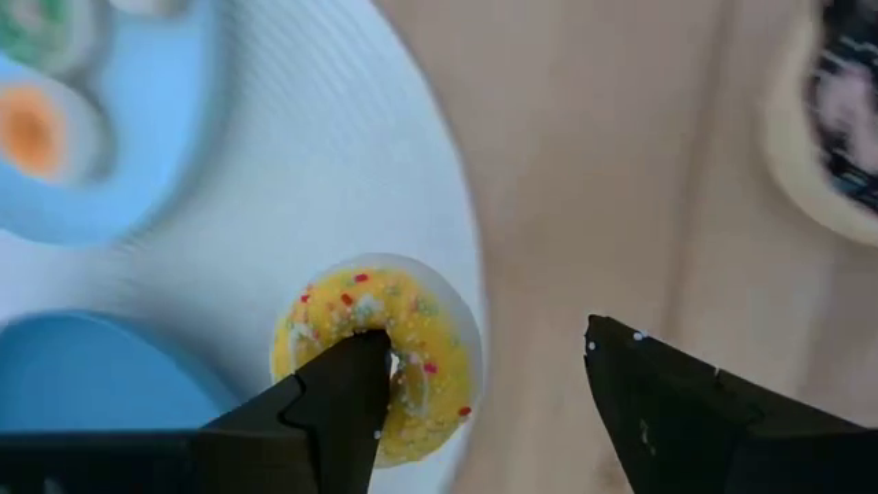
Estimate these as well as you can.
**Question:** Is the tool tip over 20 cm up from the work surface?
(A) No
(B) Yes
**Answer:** A

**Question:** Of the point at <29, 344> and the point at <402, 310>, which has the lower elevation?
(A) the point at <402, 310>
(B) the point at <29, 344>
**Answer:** B

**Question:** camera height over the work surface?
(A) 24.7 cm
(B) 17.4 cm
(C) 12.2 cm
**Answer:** B

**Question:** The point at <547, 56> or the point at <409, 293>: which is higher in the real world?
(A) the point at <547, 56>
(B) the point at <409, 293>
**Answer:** B

